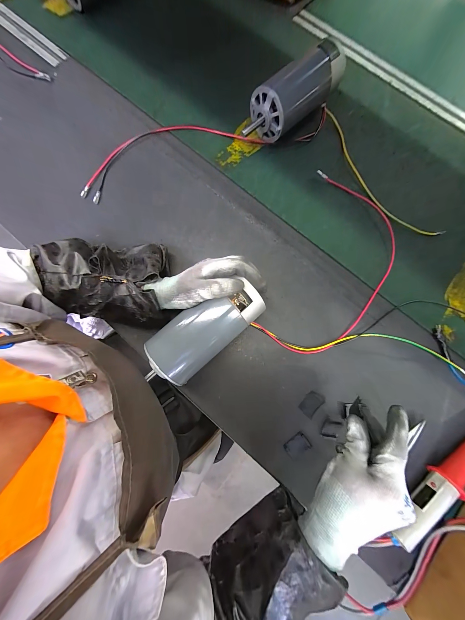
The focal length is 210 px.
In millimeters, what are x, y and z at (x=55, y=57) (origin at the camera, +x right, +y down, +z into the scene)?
(-372, -532, 437)

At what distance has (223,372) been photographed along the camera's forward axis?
336mm

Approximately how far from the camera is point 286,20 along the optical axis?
0.484 metres

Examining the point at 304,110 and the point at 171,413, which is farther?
the point at 304,110

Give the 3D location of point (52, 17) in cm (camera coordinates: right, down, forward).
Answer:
(-39.2, -63.6, 45.1)

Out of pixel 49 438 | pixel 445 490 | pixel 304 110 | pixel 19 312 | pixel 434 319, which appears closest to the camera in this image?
pixel 49 438

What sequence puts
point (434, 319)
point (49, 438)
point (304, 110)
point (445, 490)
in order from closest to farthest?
point (49, 438), point (445, 490), point (434, 319), point (304, 110)

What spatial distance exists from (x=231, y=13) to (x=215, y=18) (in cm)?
4.6

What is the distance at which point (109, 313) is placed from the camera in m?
0.325

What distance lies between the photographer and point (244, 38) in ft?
1.626

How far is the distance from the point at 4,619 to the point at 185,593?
0.153 metres

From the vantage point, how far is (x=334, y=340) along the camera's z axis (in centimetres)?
34.5

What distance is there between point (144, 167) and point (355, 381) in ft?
1.795

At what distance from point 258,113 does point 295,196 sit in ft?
0.506

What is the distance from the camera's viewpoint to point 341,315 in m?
0.353

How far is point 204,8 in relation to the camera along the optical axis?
1.641 ft

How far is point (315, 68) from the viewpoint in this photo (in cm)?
36.9

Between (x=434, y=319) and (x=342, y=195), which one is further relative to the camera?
(x=342, y=195)

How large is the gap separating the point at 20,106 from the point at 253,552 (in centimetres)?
84.2

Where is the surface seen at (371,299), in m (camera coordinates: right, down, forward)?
(0.239, -0.017, 0.357)

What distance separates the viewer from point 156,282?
29.7 cm

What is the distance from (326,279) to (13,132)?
66.5cm
